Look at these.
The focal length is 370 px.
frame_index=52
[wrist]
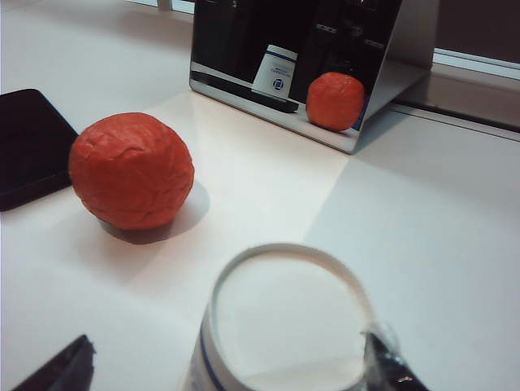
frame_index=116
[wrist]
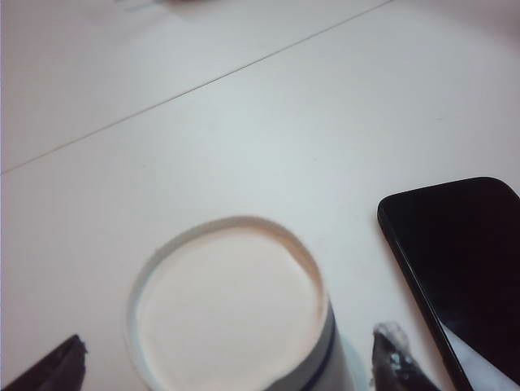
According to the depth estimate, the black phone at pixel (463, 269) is 7.6 inches from the camera.
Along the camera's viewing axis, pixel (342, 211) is 9.5 inches out.
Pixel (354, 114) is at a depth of 12.1 inches.
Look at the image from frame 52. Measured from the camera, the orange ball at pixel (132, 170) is 8.2 inches away.
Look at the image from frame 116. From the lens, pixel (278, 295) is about 4.6 inches away.
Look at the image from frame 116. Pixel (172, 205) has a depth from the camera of 10.6 inches.
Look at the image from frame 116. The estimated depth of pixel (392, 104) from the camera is 12.2 inches.
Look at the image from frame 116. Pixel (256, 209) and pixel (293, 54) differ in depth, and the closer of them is pixel (256, 209).
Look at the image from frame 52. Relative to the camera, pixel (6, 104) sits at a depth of 13.6 inches.
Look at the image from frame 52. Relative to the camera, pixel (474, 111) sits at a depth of 15.3 inches.
